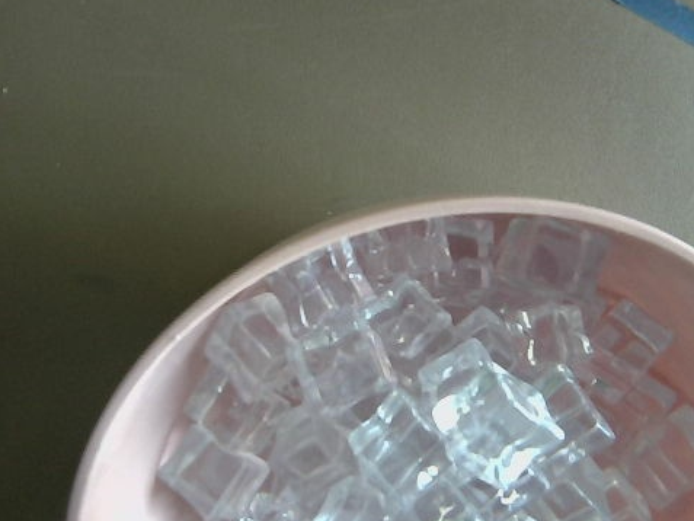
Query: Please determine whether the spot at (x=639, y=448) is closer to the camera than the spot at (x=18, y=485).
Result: yes
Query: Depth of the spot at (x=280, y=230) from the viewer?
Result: 0.247 m
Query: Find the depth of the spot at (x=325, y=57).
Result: 0.229 m
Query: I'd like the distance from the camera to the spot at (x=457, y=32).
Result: 0.229 m
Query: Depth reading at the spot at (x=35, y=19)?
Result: 0.220 m
